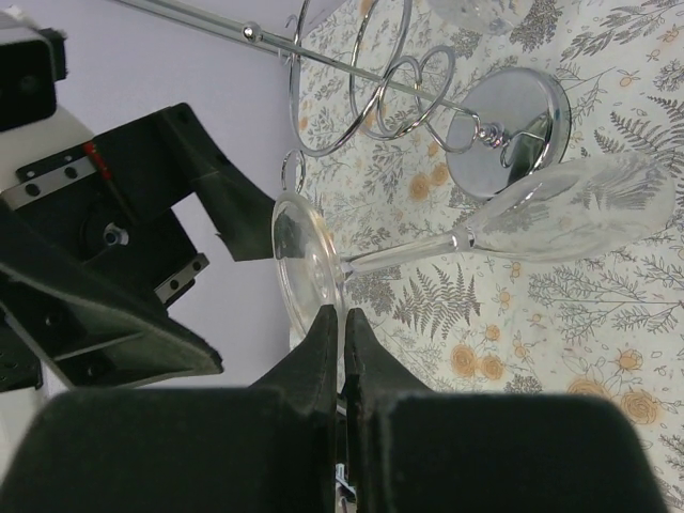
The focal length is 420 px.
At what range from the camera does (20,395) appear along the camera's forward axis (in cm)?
30.2

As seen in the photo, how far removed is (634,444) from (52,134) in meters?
0.258

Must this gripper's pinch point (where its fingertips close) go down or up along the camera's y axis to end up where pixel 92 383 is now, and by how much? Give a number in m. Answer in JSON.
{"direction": "down", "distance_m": 0.037}

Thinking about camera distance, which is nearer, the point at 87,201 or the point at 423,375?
the point at 87,201

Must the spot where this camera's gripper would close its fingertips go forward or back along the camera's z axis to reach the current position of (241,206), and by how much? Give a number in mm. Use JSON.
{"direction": "forward", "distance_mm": 94}

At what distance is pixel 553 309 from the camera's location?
0.415 meters

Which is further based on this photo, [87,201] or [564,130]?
[564,130]

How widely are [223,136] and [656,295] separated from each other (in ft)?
2.611

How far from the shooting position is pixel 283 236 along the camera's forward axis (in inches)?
7.32

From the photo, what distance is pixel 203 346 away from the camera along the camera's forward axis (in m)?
0.164

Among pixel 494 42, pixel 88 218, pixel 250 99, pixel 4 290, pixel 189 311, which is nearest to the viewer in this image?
pixel 4 290

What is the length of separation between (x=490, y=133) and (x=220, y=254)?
61.2 centimetres

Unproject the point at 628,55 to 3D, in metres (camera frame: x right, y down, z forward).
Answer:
(0.251, -0.182, 0.366)

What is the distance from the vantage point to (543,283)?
42.5cm

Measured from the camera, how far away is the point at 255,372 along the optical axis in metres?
0.933

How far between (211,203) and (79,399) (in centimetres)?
23.1

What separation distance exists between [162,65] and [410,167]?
0.552m

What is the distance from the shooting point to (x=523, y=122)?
43.3cm

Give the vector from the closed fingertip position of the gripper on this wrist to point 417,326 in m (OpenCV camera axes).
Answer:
(0.099, 0.071, 0.424)

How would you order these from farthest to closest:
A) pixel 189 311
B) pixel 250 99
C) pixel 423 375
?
pixel 250 99, pixel 189 311, pixel 423 375

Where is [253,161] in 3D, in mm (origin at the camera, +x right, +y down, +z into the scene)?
(-201, -217, 914)

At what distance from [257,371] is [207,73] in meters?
0.642

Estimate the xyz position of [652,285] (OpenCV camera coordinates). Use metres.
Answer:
(0.256, 0.021, 0.345)

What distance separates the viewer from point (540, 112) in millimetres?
418

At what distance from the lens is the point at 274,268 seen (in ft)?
3.098

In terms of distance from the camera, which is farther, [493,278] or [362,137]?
[362,137]

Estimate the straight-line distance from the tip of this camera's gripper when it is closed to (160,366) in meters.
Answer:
0.087
